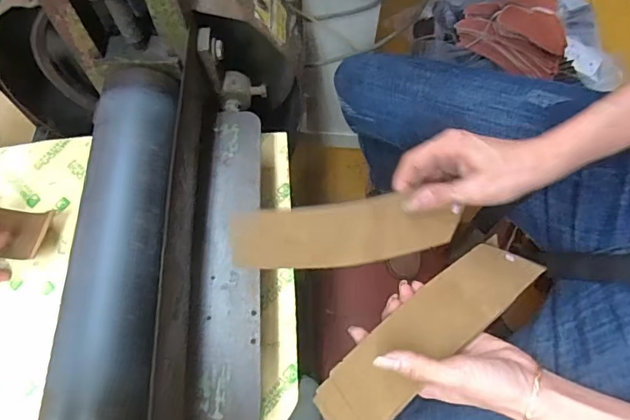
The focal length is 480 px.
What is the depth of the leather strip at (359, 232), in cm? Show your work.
Edge pixels: (232, 248), (461, 219)
Physical size ~ 19.3 cm
Size in pixels = sqrt((461 - 232)**2 + (248 - 219)**2) = 231 px
Distance = focal length * physical size / size in pixels = 480 * 19.3 / 231 = 40.1 cm
